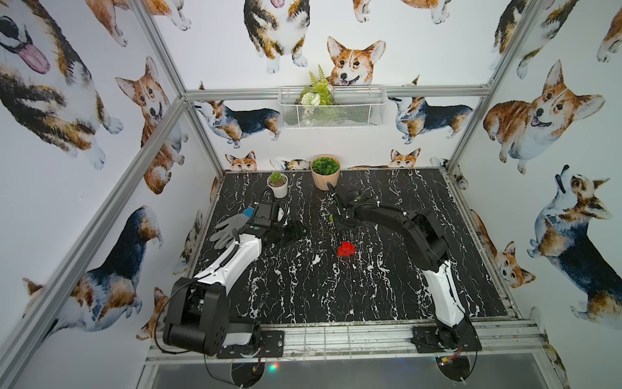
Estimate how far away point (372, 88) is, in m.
0.95
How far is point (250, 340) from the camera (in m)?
0.64
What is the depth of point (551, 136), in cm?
73.4
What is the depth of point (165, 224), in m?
0.78
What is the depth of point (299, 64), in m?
0.89
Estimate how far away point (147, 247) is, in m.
0.74
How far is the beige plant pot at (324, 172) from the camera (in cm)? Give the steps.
Edge pixels: (310, 172), (339, 172)
Actual size ~ 13.1 cm
Size in the image = 339 - 310 = 29 px
Focal length ~ 240 px
Distance from the camera = focal length * actual size / size in the image = 240 * 13.1 / 29 = 108.4 cm
